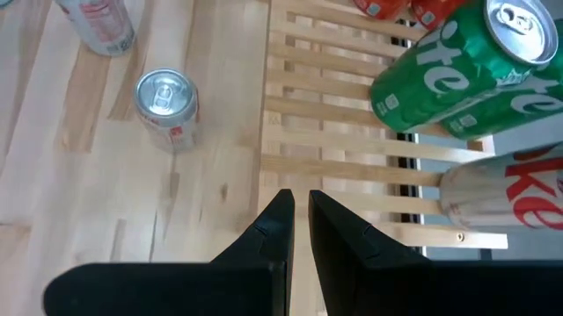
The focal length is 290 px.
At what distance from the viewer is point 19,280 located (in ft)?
1.029

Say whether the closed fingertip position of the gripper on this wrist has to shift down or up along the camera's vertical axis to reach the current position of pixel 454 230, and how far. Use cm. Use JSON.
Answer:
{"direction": "down", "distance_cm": 5.2}

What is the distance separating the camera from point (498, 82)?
0.176 metres

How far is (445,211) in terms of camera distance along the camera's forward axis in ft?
0.855

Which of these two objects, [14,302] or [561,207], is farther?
[14,302]

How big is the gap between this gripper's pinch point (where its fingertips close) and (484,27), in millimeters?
153

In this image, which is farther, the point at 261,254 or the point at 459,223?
the point at 459,223

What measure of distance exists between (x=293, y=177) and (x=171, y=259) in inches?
8.50

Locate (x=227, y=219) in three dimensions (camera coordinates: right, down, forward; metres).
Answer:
(-0.069, 0.085, 0.382)

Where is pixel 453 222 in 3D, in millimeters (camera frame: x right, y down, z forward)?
(160, 62, 261)

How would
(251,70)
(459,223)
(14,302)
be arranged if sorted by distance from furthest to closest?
1. (251,70)
2. (14,302)
3. (459,223)

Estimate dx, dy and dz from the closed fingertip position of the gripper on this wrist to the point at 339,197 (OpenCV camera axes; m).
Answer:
(0.041, 0.018, 0.138)

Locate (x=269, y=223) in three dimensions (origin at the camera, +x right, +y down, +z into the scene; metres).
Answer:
(-0.003, 0.018, 0.076)

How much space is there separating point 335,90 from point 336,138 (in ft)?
0.154

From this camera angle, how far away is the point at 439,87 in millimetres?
198

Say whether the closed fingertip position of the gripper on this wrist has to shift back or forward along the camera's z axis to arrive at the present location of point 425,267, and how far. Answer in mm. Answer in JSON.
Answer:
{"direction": "back", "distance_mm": 73}

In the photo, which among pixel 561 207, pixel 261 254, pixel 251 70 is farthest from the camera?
pixel 251 70

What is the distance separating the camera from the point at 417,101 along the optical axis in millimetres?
220

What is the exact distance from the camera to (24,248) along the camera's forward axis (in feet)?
1.053

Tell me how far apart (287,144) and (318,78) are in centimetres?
7.3

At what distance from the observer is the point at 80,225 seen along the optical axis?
33.9cm

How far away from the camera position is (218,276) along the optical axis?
0.114 ft

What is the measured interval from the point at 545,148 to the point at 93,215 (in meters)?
0.444

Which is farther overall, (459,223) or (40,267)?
(40,267)

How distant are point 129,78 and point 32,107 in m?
0.119

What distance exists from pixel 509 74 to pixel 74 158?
0.438m

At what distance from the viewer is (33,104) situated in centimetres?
35.5
